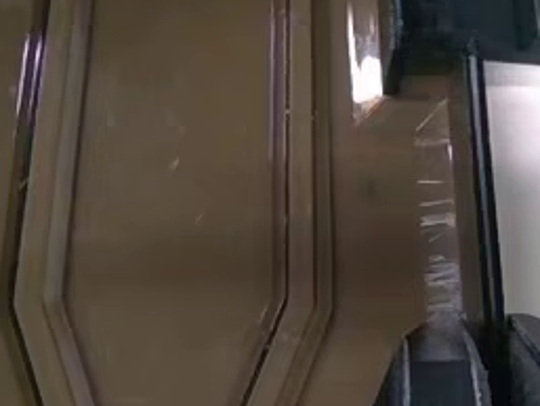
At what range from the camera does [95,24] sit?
0.12 metres

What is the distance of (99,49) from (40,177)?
0.070 feet

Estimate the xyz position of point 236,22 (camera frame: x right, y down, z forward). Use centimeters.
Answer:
(-0.4, -2.5, 12.3)

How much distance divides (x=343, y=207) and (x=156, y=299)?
0.088 ft

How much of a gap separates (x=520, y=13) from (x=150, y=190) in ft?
0.18

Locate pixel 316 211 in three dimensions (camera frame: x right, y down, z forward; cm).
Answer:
(0.6, 0.1, 11.0)

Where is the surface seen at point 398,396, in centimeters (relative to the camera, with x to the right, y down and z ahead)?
(1.2, 1.8, 7.6)

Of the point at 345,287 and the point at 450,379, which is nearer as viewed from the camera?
the point at 450,379

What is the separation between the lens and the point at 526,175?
0.12 m

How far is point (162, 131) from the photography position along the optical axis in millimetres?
115

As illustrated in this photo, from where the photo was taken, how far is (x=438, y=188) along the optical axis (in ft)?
0.36

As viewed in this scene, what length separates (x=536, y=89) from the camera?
0.409 feet

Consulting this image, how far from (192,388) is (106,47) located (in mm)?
51

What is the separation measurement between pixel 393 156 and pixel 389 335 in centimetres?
2.6

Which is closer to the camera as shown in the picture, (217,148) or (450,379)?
(450,379)

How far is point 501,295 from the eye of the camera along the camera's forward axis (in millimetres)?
96

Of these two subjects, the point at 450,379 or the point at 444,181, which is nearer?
the point at 450,379

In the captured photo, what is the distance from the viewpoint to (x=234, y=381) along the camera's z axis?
0.325 feet

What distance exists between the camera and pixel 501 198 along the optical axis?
0.12m

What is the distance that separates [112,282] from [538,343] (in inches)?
2.10

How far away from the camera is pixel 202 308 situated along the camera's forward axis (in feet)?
0.34
